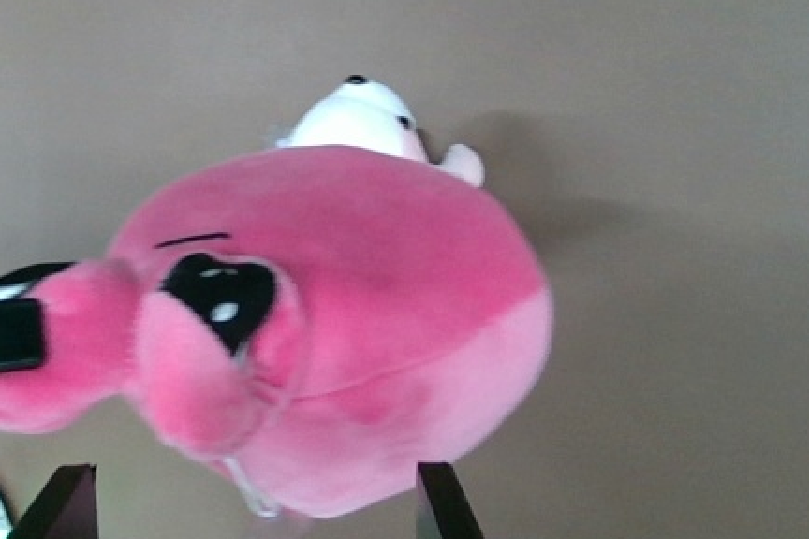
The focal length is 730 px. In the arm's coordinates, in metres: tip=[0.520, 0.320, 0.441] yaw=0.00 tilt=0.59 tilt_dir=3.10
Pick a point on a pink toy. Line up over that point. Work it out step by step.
Pink toy: at (321, 317)
Where the gripper would land: (340, 433)
Offset right in the picture ≈ -0.002 m
Offset up in the picture ≈ 0.034 m
Picture right, in the arm's axes = (cos(yaw), sin(yaw)) = (cos(0.00), sin(0.00)) = (1.000, 0.000)
Picture up, in the arm's axes = (-sin(yaw), cos(yaw)) = (0.000, 1.000)
Move = offset right × picture right + offset up × picture up = -0.002 × (1.000, 0.000) + 0.034 × (0.000, 1.000) = (-0.002, 0.034) m
New position = tip + move = (0.520, 0.320) + (-0.002, 0.034) = (0.518, 0.354) m
Distance to move = √((-0.002)² + 0.034²) = 0.034 m
Already lined up (within 0.02 m)? 0.034 ≥ 0.02, so no
